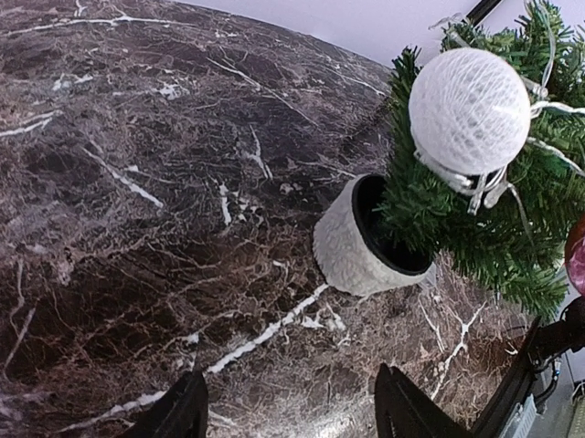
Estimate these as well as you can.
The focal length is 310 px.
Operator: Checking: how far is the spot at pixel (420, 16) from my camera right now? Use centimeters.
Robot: 63.1 cm
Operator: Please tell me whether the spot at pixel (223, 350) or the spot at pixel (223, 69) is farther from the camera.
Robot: The spot at pixel (223, 69)
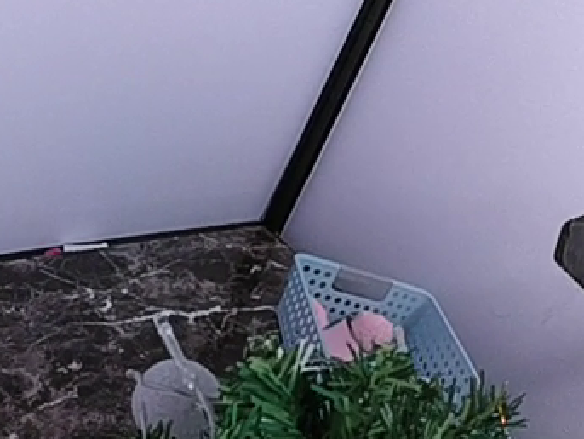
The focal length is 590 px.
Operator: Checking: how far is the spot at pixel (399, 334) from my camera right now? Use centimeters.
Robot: 76.4 cm
